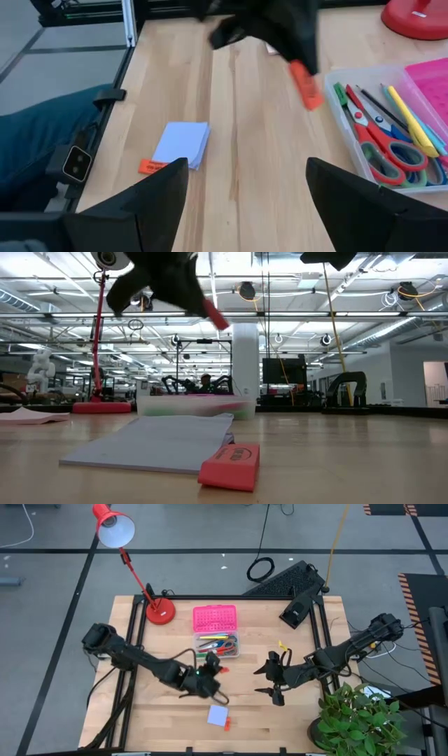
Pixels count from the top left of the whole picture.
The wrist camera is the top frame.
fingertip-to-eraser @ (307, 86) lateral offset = Right by 7cm
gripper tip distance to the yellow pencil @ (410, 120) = 35cm
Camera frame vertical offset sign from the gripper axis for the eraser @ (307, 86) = Up
